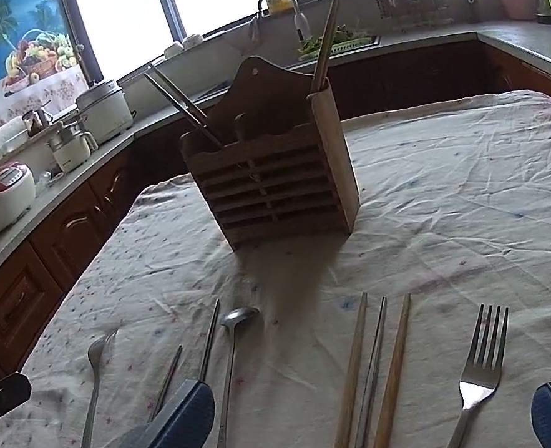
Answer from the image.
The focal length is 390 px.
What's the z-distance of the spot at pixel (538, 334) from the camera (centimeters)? That's 19.0 cm.
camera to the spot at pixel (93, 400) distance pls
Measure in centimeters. The camera is 31.2 cm from the spot at pixel (93, 400).
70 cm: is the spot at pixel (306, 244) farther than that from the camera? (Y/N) N
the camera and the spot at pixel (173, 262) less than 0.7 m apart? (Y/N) Y
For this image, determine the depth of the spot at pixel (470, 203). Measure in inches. It's about 13.2 in away.
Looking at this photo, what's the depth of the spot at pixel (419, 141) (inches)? 19.7 in or so.
